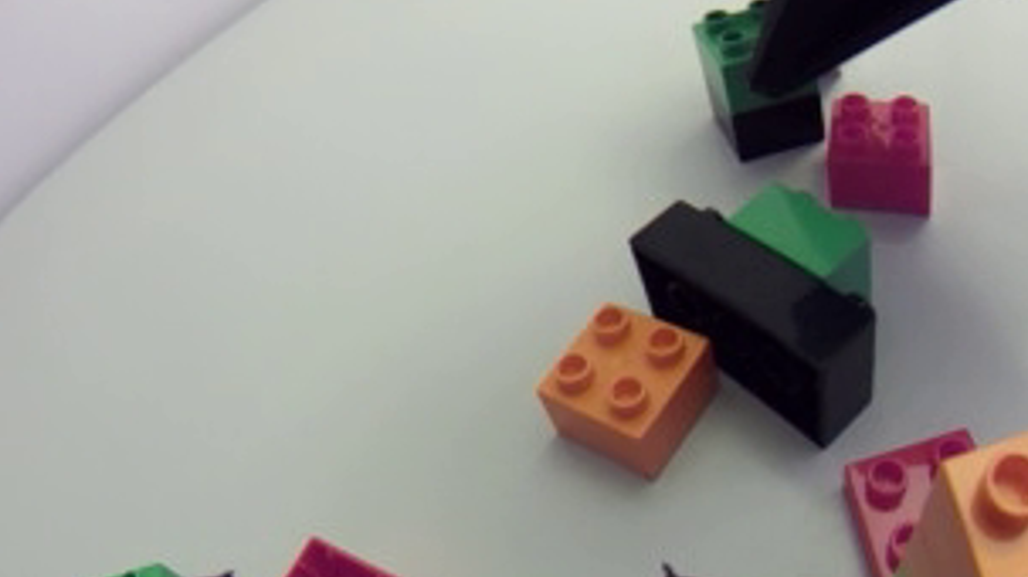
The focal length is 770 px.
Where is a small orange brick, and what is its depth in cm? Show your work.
Pixel: (632, 381)
Endpoints: (566, 353), (697, 418)
Apparent size = √((697 − 566)² + (418 − 353)²) = 146 px
True size ≈ 3.5 cm
Depth = focal length × true size / apparent size = 770 × 3.5 / 146 = 18.5 cm
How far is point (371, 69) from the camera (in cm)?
38.0
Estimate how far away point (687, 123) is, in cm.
25.3
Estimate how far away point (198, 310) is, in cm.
30.7
